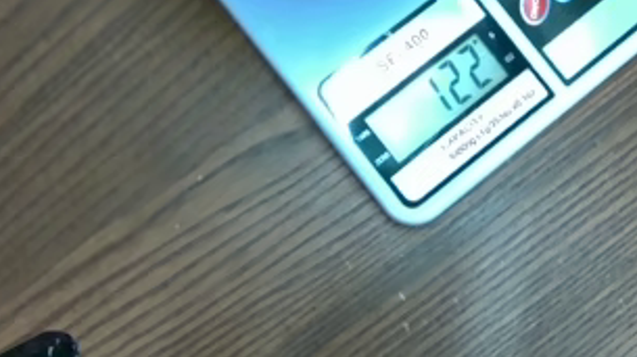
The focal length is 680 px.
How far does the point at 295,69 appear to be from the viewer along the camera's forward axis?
0.801 ft

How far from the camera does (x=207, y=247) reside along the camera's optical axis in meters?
0.26

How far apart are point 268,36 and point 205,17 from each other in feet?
0.13

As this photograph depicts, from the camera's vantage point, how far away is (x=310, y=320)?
25.3 centimetres

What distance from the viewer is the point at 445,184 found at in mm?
238

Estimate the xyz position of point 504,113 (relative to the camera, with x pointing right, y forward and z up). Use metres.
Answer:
(0.067, 0.238, 0.023)

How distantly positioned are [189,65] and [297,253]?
8.5 cm

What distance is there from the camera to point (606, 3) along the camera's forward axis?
23.7 cm

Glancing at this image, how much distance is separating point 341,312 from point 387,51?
96mm

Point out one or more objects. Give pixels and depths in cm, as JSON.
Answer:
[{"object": "scale", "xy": [502, 49], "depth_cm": 23.9}]

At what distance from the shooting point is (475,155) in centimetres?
23.8

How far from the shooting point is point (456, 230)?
0.823 feet

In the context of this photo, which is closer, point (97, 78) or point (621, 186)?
point (621, 186)

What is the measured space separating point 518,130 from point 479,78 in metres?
0.02

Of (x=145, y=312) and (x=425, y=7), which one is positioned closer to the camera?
(x=425, y=7)

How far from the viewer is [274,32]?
24.6 cm

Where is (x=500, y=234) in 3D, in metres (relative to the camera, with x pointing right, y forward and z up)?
(0.068, 0.249, -0.021)
